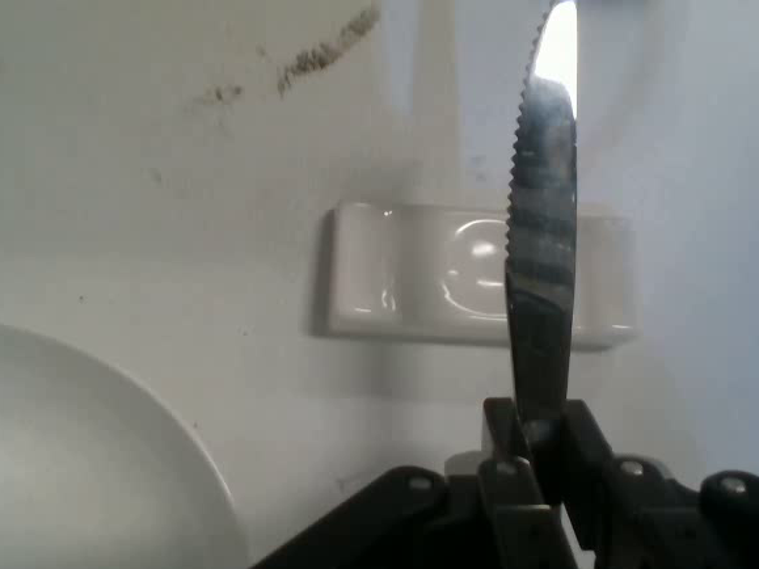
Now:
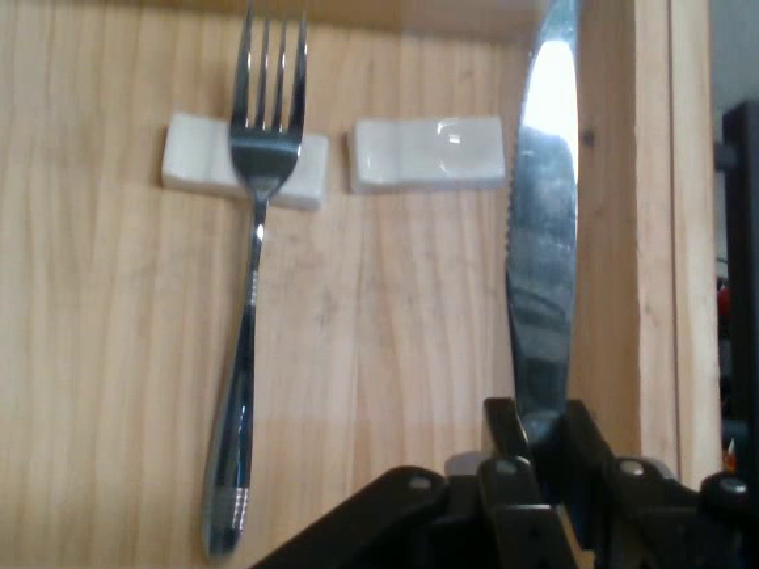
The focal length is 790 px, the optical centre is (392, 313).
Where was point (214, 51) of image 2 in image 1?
out of view
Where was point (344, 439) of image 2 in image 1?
out of view
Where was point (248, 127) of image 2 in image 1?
out of view
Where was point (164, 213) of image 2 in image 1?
out of view
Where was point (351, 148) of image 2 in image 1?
out of view
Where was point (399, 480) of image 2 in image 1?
on the gripper
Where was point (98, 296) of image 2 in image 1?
out of view
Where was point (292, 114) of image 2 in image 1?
out of view
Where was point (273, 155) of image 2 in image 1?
out of view
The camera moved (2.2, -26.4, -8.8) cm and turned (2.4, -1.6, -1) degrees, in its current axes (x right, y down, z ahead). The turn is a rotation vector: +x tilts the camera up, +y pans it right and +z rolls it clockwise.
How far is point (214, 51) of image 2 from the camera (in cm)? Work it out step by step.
Same point in image 1: out of view, so can't triangulate
Depth ~ 39.1 cm
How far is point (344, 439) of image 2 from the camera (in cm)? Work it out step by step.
Same point in image 1: out of view, so can't triangulate
Depth ~ 37.4 cm
